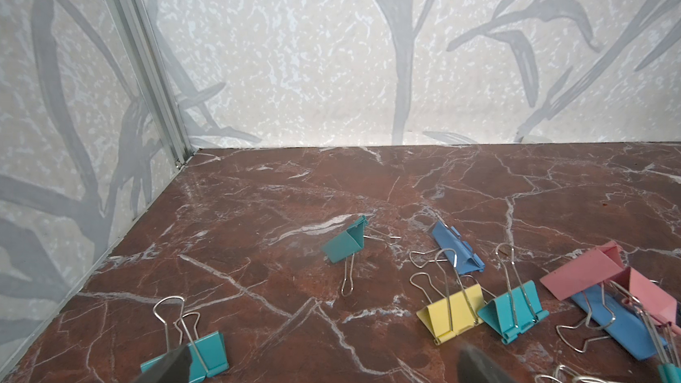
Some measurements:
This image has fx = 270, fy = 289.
To get my fingers lined up with the pink clip located at (590, 269), which way and how far do I move sideways?

right: 198 millimetres

Do we move right or left to line up with the teal binder clip located at (508, 313)?

right

What's the along-axis gap between the gripper tips and the pink clip located at (590, 269)?

98 millimetres

How far is the teal binder clip located at (508, 313) in front of your fingers, counting only the direction they point?

82 millimetres

